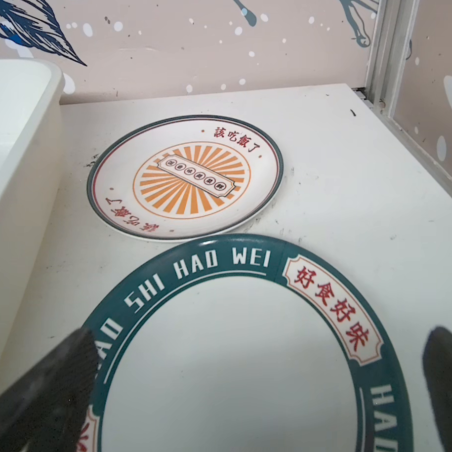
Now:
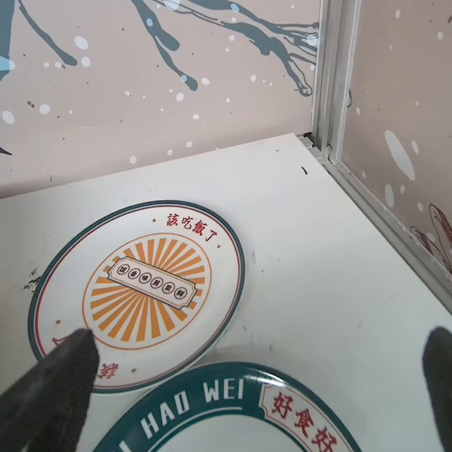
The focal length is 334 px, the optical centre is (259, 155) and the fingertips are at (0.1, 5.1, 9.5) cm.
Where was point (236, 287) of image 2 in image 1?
[271, 187]
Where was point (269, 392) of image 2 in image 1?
[293, 266]
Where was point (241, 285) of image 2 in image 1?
[276, 186]
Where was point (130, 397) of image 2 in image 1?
[166, 244]
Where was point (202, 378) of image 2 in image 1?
[232, 244]
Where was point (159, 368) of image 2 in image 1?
[194, 231]
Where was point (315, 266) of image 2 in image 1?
[353, 186]
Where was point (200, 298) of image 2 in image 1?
[237, 192]
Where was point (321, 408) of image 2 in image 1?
[343, 283]
